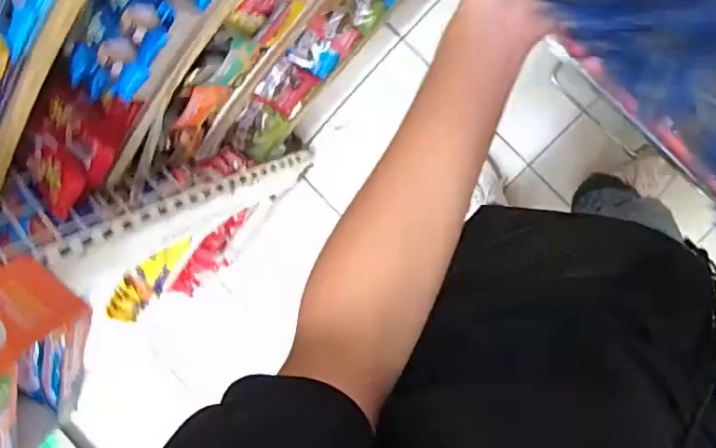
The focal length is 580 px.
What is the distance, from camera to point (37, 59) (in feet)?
1.551

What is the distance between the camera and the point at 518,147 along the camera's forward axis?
1196 millimetres

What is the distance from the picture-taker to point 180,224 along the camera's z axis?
0.874m

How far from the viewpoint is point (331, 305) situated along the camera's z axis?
1.101 ft

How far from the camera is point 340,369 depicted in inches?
12.44

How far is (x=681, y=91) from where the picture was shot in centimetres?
18.2

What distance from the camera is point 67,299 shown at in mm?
500

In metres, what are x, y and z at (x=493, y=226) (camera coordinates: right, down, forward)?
(0.101, 0.002, 0.421)

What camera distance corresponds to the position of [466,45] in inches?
12.45

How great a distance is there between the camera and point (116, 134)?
2.258 feet
